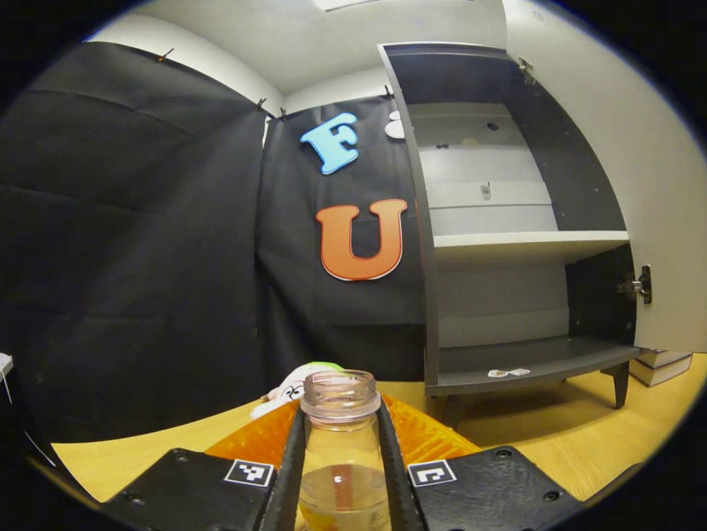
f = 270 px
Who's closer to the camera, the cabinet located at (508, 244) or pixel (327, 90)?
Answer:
the cabinet located at (508, 244)
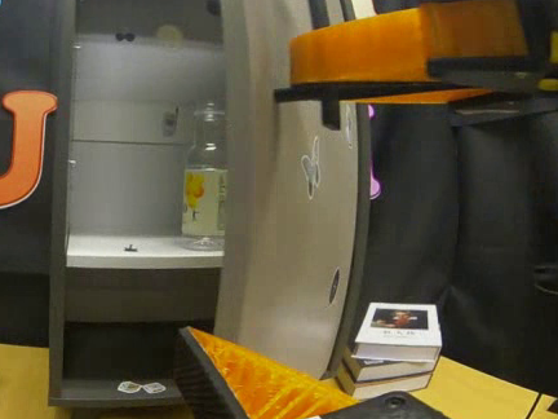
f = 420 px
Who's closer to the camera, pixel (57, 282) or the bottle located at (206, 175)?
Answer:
pixel (57, 282)
